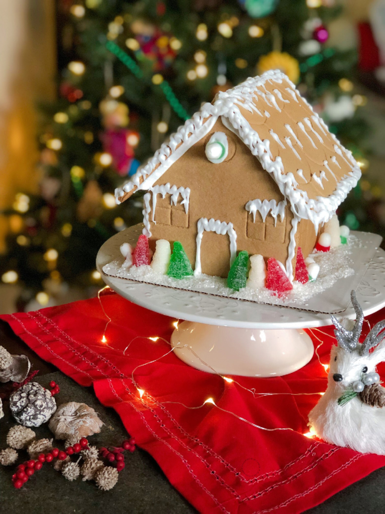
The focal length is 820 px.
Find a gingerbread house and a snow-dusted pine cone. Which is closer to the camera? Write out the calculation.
Gingerbread house: at (244, 177), depth ≈ 70.9 cm
Snow-dusted pine cone: at (32, 404), depth ≈ 63.9 cm
Depths: 63.9 < 70.9
Answer: snow-dusted pine cone
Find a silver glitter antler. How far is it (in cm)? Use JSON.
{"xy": [350, 335], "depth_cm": 62.5}
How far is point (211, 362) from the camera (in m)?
0.732
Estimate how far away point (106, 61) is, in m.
1.036
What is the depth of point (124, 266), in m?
0.752
